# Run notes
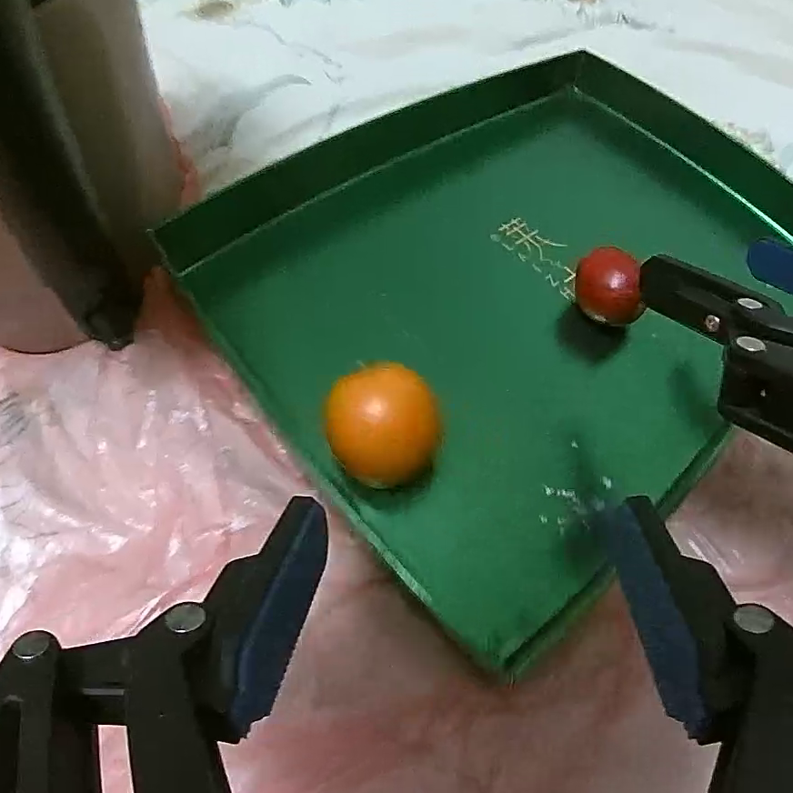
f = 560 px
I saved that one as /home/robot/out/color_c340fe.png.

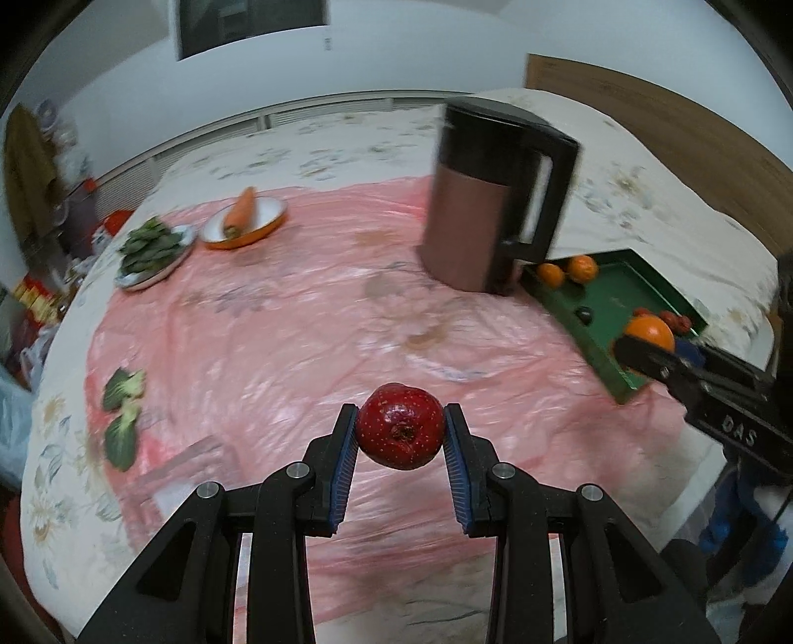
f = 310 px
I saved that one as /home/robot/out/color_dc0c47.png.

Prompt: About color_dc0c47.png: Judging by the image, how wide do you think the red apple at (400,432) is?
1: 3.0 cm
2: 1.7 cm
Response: 1

